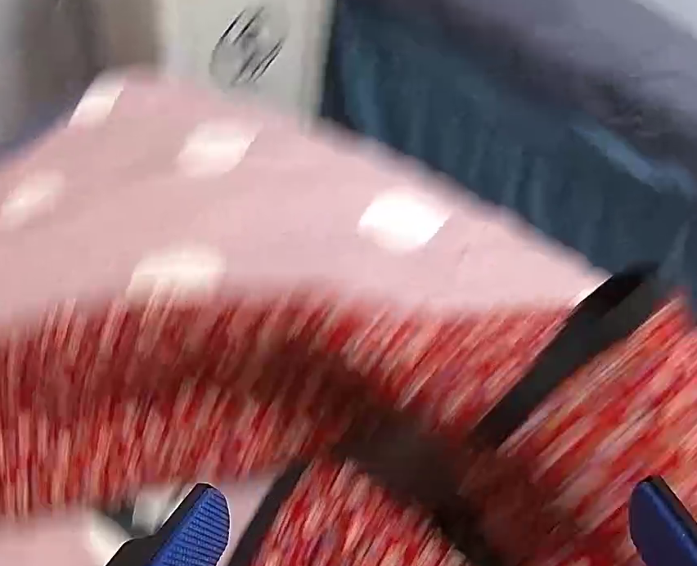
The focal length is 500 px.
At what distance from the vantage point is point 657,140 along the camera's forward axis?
75.0 cm

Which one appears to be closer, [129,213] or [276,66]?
[129,213]

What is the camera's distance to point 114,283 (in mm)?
377

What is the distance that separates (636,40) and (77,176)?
1.044m

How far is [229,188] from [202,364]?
23.5 cm

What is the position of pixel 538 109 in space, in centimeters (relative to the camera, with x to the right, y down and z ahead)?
(36.6, -35.7, 91.4)

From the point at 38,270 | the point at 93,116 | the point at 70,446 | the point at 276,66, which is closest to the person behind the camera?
the point at 70,446

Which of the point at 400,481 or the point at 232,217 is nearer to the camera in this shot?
the point at 400,481

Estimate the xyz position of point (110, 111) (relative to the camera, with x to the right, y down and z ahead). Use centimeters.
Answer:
(-28.1, -20.2, 51.6)

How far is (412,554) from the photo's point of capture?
0.800 feet

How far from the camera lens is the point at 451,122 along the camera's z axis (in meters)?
1.104

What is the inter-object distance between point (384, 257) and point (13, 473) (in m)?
0.331

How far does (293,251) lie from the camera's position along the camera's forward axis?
416 millimetres

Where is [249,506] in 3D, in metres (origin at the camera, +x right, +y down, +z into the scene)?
(-0.063, 0.132, 0.278)

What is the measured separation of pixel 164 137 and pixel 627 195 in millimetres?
807

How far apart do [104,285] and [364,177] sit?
0.259 meters

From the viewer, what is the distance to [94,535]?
0.262 metres

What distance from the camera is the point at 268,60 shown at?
2.839 ft

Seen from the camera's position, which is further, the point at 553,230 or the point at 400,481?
the point at 553,230

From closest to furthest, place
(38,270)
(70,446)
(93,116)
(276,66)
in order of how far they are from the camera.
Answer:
(70,446) → (38,270) → (93,116) → (276,66)

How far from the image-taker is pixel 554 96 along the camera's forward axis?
34.39 inches

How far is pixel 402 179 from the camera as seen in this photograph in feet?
1.613

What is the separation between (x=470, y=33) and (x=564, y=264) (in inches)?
27.85
